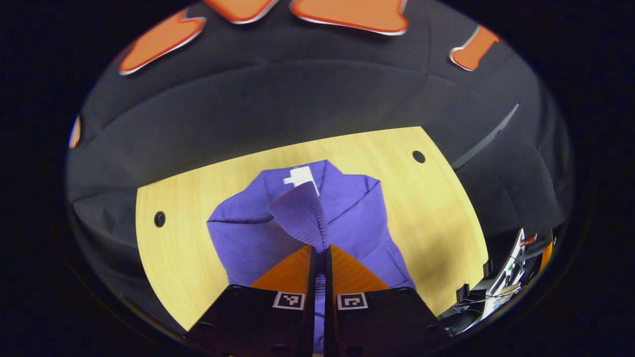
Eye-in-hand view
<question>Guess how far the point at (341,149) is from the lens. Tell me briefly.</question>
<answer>I'd say 50.4 centimeters.</answer>
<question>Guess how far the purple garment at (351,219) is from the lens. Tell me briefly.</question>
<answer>I'd say 39.1 centimeters.</answer>
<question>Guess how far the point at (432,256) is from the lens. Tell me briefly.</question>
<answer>I'd say 36.2 centimeters.</answer>
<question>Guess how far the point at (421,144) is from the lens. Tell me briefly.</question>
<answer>I'd say 56.7 centimeters.</answer>
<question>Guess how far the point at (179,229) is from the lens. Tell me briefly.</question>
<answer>I'd say 33.2 centimeters.</answer>
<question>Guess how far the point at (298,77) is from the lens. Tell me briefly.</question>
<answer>I'd say 23.5 centimeters.</answer>
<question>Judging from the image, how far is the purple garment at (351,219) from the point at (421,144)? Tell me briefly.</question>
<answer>That's roughly 46.0 centimeters.</answer>
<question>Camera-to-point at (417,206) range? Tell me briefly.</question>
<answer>Around 43.6 centimeters.</answer>
